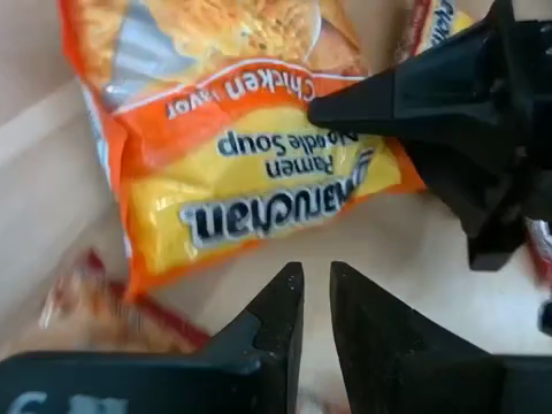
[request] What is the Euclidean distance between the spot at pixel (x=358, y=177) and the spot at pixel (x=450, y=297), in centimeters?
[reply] Best guess: 12.2 cm.
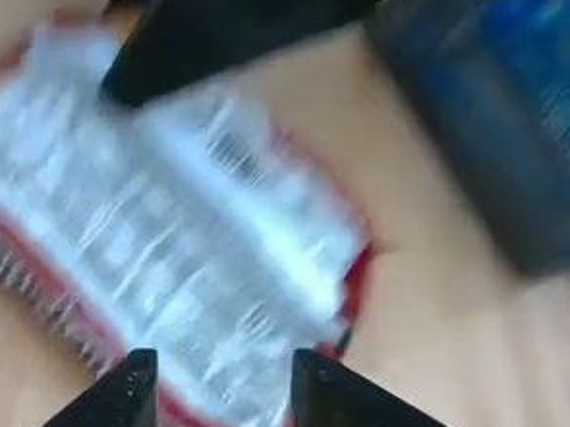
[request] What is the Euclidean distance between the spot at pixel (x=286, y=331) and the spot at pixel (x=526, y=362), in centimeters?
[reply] Best guess: 19.3 cm.
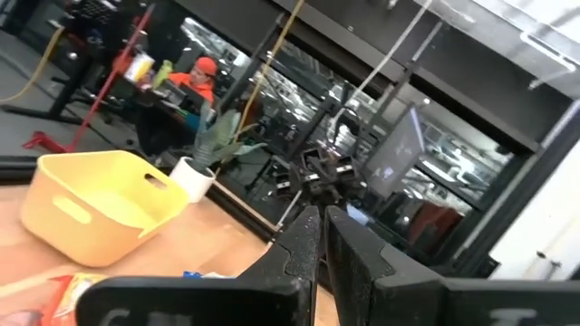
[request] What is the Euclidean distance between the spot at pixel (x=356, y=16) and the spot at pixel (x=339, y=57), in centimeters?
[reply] Best guess: 45.0 cm.
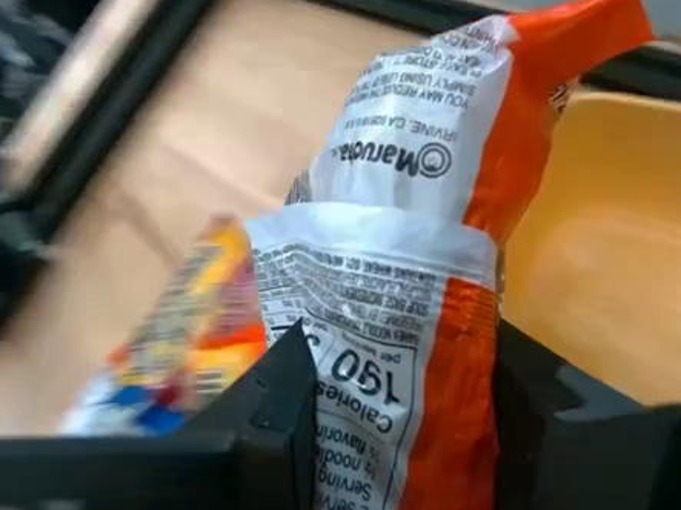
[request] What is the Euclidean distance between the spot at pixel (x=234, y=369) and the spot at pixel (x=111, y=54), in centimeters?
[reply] Best guess: 40.5 cm.
